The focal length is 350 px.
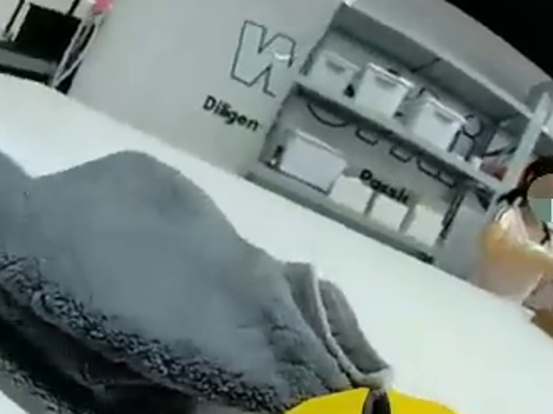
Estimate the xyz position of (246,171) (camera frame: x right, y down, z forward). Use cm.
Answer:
(-22.6, -26.3, 260.6)

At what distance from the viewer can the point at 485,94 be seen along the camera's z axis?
79.38 inches

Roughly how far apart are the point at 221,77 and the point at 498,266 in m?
2.24

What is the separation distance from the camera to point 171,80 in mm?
2521

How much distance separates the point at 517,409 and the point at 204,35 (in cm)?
280.0

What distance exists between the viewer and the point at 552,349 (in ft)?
1.71

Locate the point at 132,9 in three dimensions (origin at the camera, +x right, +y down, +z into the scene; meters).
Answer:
(-1.250, -1.556, 2.356)

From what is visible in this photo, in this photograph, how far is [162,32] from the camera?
7.963 feet

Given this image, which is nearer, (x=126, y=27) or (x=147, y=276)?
(x=147, y=276)

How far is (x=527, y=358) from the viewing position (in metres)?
0.41

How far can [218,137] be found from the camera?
259.5 centimetres

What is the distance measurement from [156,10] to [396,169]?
7.550 ft

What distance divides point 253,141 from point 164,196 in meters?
2.42

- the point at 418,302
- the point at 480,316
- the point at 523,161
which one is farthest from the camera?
the point at 523,161

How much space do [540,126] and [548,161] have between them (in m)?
1.12

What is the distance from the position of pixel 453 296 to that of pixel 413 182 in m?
2.08

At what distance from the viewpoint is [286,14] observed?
2.42 m

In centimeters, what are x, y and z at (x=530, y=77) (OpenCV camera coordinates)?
(212.9, -121.1, 236.0)

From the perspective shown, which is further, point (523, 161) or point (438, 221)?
point (438, 221)

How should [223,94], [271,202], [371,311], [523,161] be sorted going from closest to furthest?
1. [371,311]
2. [271,202]
3. [523,161]
4. [223,94]

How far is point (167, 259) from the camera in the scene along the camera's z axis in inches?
6.44

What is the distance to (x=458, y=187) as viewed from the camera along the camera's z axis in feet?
8.30

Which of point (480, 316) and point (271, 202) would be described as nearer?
point (480, 316)
